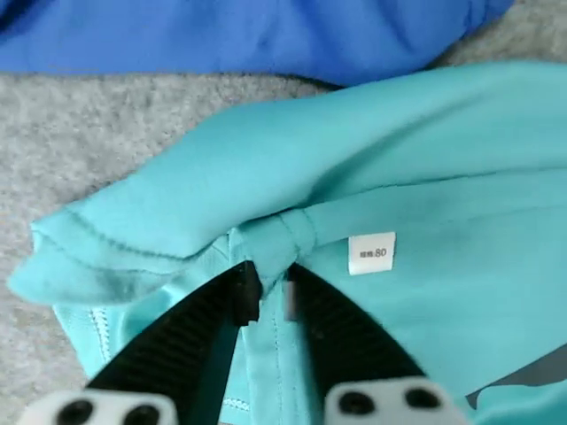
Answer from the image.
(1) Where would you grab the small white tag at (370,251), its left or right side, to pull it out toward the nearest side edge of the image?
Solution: right
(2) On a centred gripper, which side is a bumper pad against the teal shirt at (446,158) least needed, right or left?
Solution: left
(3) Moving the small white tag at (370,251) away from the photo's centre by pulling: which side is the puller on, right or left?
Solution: right
